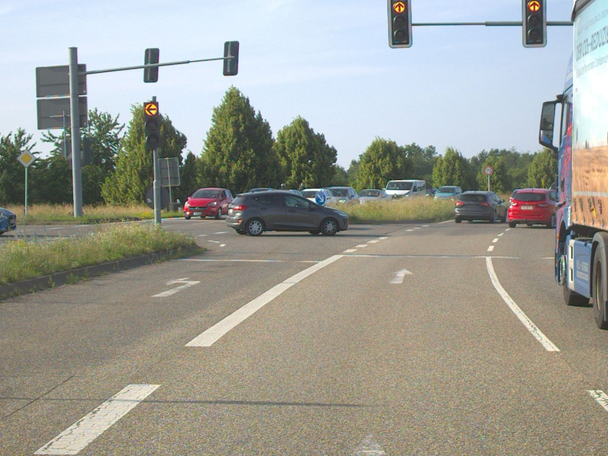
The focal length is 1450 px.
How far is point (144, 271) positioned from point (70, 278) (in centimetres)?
362

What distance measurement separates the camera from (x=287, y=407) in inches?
404

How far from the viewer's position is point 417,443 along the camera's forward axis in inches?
347

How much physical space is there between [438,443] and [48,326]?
8.23 m

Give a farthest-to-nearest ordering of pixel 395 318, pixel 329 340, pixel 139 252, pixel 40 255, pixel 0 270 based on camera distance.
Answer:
pixel 139 252
pixel 40 255
pixel 0 270
pixel 395 318
pixel 329 340

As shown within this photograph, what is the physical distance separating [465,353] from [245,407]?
4191 millimetres

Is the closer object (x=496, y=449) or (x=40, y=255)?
(x=496, y=449)

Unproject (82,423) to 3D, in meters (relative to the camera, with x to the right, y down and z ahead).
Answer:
(-1.45, 1.27, 9.51)

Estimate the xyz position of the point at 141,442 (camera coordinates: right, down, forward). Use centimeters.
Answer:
(-98, 129, 880)

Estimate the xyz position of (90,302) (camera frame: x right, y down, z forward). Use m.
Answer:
(-2.87, 1.00, 19.60)

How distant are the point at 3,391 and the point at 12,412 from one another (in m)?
1.01

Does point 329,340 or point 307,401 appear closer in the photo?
point 307,401

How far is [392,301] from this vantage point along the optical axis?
66.1 feet

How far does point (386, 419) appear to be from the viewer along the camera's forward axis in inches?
385

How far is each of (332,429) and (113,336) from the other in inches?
249

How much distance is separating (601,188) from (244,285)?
8.19 m

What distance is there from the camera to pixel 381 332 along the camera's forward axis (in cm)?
1583

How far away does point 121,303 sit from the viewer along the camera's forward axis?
19.5 m

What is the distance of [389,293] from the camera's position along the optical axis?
21882 mm

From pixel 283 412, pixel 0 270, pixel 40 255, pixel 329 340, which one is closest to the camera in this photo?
pixel 283 412

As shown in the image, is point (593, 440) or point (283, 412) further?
point (283, 412)

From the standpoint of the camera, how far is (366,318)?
17533mm

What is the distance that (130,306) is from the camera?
18.7m
